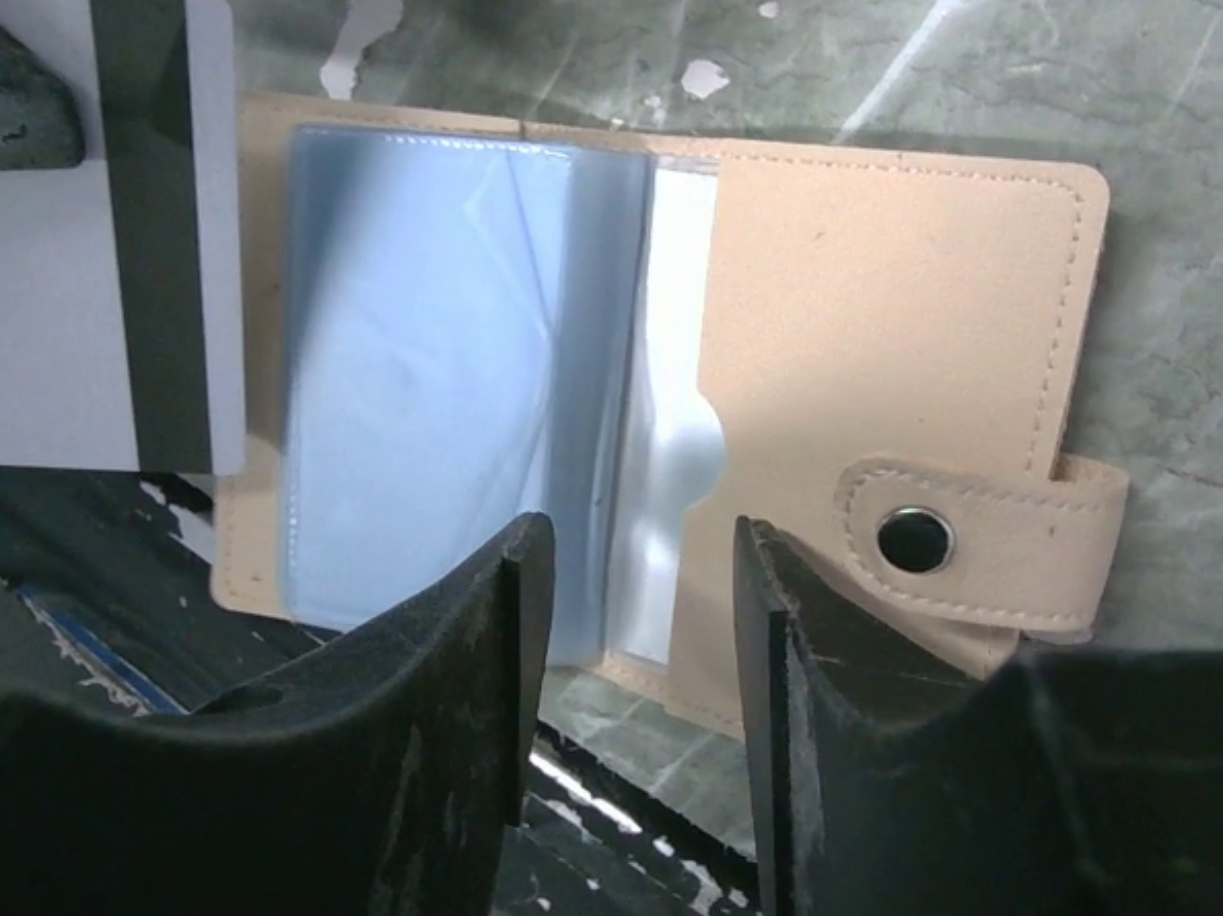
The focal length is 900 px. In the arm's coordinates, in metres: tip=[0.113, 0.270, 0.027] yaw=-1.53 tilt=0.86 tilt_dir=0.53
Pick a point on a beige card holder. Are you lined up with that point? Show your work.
Beige card holder: pixel (900, 260)
Spot straight below the gripper: (680, 525)
Gap right in the image ≈ 0.039 m
Gap up in the image ≈ 0.045 m
Image right, in the arm's axes = (cos(yaw), sin(yaw)) = (cos(-1.53), sin(-1.53)) = (0.041, -0.999)
Image up, in the arm's axes = (-sin(yaw), cos(yaw)) = (0.999, 0.041)
Move = gap right × image right + gap up × image up = 0.039 × (0.041, -0.999) + 0.045 × (0.999, 0.041) = (0.047, -0.037) m
Goal = tip + move = (0.113, 0.270) + (0.047, -0.037) = (0.160, 0.233) m
Distance to move = √(0.047² + (-0.037)²) = 0.060 m
Lined up (within 0.02 m)? 0.060 ≥ 0.02, so no
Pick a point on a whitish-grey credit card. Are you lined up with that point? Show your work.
Whitish-grey credit card: pixel (58, 274)
Spot straight below the gripper: (680, 525)
Gap right in the image ≈ -0.084 m
Gap up in the image ≈ 0.044 m
Image right, in the arm's axes = (cos(yaw), sin(yaw)) = (cos(-1.53), sin(-1.53)) = (0.041, -0.999)
Image up, in the arm's axes = (-sin(yaw), cos(yaw)) = (0.999, 0.041)
Move = gap right × image right + gap up × image up = -0.084 × (0.041, -0.999) + 0.044 × (0.999, 0.041) = (0.041, 0.086) m
Goal = tip + move = (0.113, 0.270) + (0.041, 0.086) = (0.154, 0.356) m
Distance to move = √(0.041² + 0.086²) = 0.095 m
Lined up (within 0.02 m)? 0.095 ≥ 0.02, so no
